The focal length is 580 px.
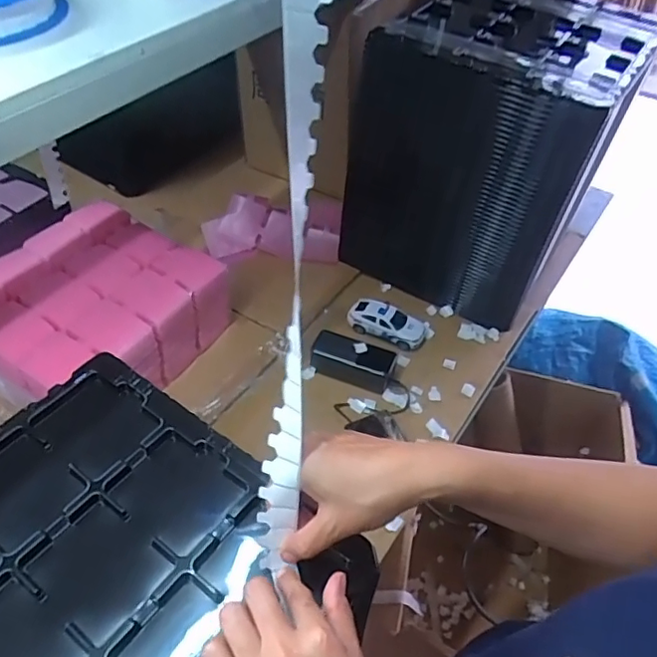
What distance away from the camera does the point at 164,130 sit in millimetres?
1174

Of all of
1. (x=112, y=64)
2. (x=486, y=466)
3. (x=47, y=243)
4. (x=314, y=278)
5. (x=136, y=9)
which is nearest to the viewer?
(x=486, y=466)

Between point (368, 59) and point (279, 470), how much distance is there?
0.642 metres

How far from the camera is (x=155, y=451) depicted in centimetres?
49.7

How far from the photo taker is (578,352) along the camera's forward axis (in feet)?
4.722

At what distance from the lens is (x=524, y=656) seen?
0.309m

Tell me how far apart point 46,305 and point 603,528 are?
712 millimetres

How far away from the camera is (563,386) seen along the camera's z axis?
121.7cm

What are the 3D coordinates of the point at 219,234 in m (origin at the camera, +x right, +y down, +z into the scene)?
(-0.198, -0.167, 1.044)

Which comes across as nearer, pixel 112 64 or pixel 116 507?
pixel 116 507

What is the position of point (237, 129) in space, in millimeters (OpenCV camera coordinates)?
(-186, -399, 1183)

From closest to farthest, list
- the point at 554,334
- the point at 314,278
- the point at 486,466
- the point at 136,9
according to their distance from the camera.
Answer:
the point at 486,466 < the point at 136,9 < the point at 314,278 < the point at 554,334

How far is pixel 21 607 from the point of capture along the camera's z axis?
16.22 inches

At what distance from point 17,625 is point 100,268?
53.6cm

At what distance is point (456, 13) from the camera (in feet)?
2.915

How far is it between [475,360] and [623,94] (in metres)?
0.410

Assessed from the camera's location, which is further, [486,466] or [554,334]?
[554,334]

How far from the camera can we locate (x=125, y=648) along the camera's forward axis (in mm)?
390

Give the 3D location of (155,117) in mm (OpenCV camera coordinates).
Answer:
(-343, -414, 1151)

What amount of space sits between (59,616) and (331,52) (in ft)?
3.150

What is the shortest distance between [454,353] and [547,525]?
1.788ft

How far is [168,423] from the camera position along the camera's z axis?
511 millimetres

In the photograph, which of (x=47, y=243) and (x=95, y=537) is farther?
(x=47, y=243)
